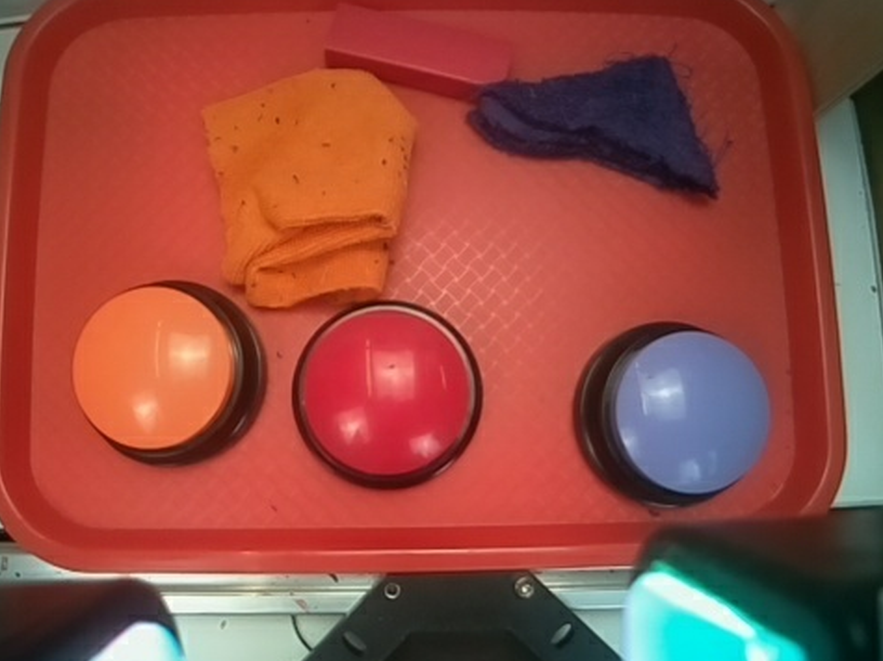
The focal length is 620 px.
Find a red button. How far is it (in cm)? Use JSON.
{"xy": [389, 392], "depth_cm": 27.2}
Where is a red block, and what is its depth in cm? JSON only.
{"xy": [417, 51], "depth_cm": 29.9}
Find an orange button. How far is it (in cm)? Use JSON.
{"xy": [164, 370], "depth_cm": 27.1}
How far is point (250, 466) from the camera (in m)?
0.301
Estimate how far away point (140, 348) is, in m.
0.272
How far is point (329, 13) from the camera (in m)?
0.314
